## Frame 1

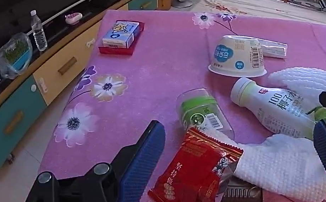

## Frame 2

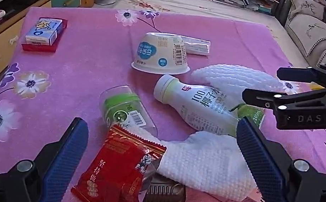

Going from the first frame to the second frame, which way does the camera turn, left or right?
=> Right.
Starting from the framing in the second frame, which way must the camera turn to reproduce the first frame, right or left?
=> Left.
